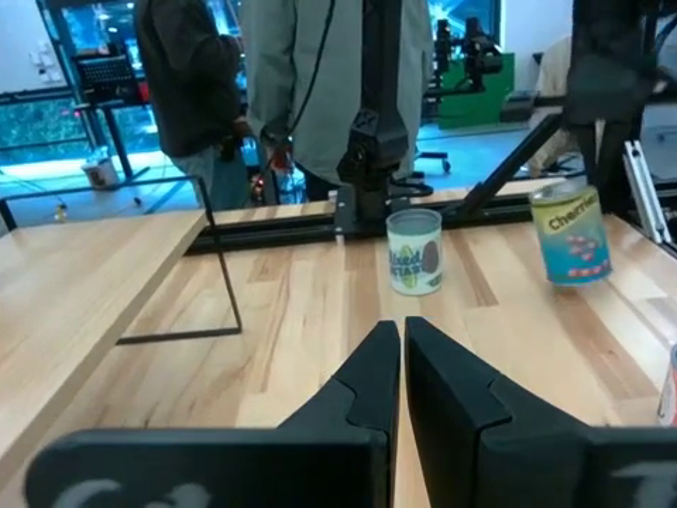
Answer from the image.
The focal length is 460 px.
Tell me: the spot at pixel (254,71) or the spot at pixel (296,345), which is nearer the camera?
The spot at pixel (296,345).

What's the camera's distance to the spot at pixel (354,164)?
Approximately 664 mm.

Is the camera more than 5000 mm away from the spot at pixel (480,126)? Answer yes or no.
No.

